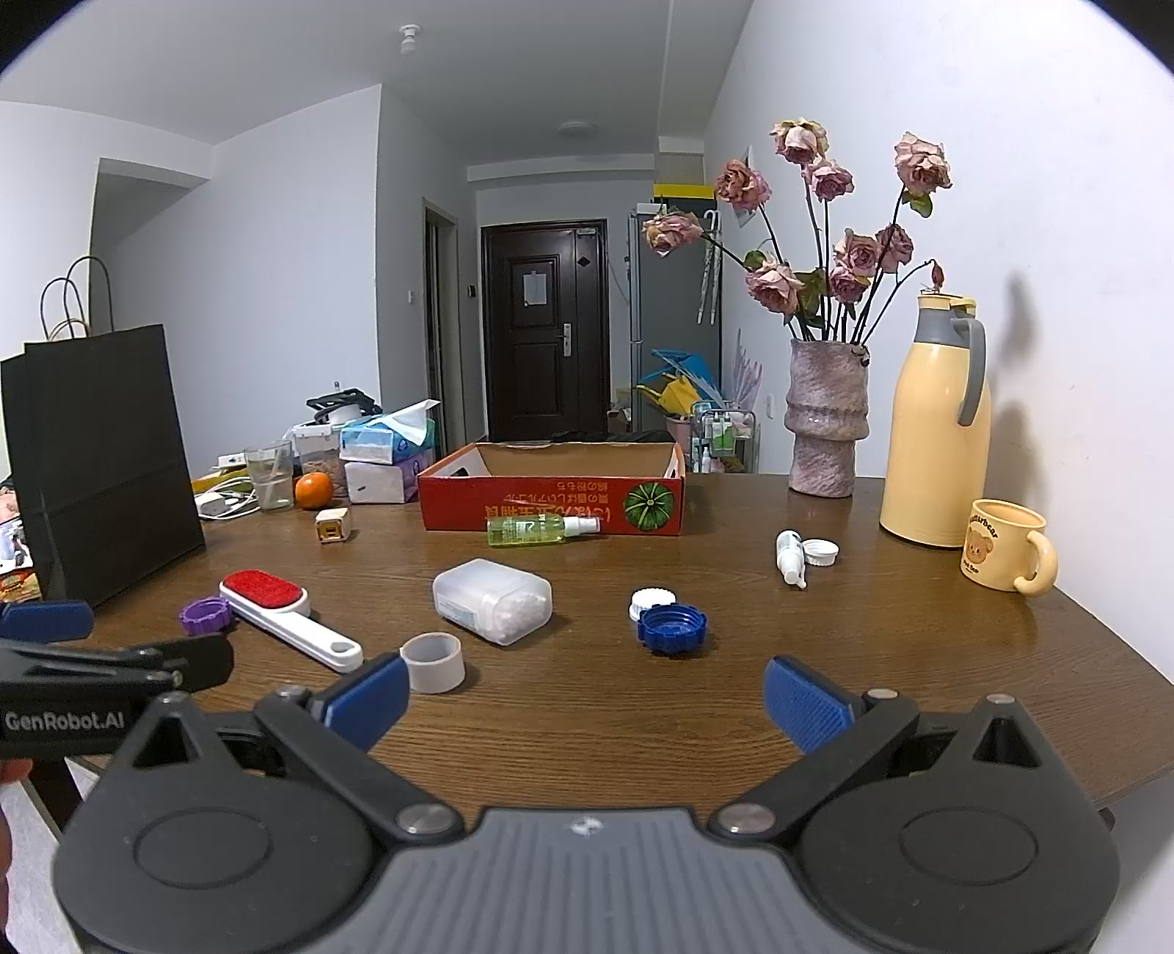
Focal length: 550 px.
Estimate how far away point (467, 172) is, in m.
4.19
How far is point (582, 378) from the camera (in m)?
5.05
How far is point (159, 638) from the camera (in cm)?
41.0
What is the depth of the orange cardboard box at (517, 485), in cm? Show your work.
True span ~ 32.7 cm
Opposite edges: (418, 483), (683, 489)
Span in the image = sqrt((683 - 418)**2 + (489 - 483)**2) = 265 px
Depth = focal length * true span / span in the image = 550 * 32.7 / 265 = 67.9 cm
